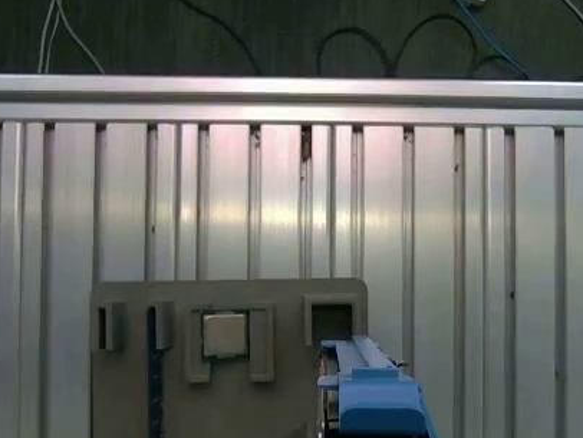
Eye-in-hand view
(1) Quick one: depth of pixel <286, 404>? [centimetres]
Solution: It's roughly 41.9 centimetres from the lens.
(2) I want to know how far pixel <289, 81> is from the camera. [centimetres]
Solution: Somewhere near 45.8 centimetres.
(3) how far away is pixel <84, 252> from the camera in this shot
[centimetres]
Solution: It's about 45.0 centimetres away.
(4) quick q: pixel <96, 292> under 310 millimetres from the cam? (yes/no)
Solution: no
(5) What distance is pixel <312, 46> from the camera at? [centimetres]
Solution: Estimated at 134.2 centimetres.
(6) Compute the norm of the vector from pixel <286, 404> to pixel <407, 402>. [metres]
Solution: approx 0.322 metres
